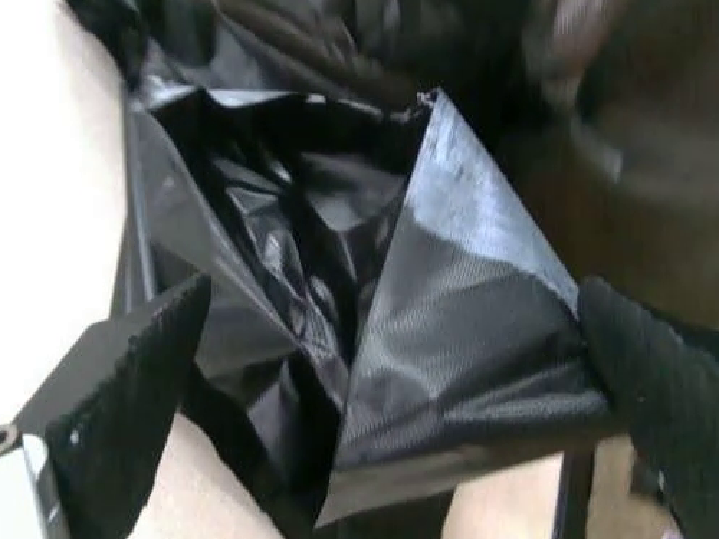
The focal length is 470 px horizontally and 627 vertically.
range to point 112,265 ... 26.7 centimetres
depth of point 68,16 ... 28.4 centimetres
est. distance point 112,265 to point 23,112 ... 7.7 centimetres
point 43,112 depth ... 26.3 centimetres
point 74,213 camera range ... 26.1 centimetres
